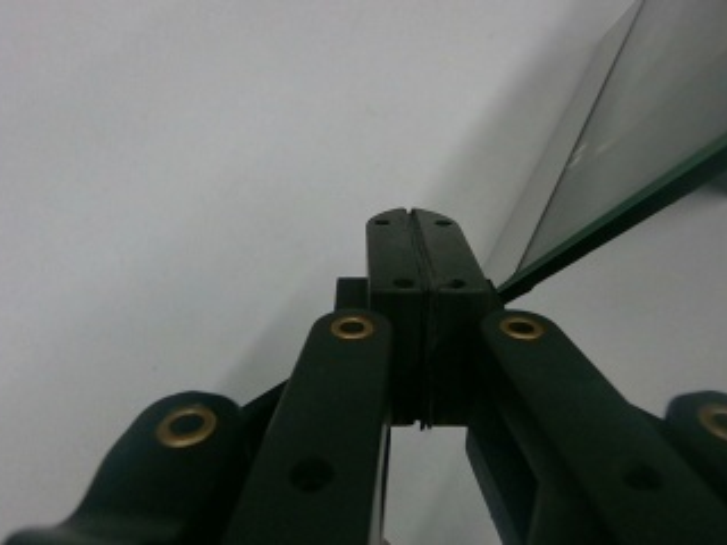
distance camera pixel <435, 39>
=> 7.8 inches
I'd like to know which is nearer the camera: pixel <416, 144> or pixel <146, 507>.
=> pixel <146, 507>
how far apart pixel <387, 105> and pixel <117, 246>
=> 4.0 inches
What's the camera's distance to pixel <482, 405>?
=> 3.1 inches
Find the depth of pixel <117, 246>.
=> 5.6 inches
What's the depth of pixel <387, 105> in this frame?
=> 7.0 inches
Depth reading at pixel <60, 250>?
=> 5.5 inches
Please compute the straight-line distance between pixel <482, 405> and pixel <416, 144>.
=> 4.5 inches
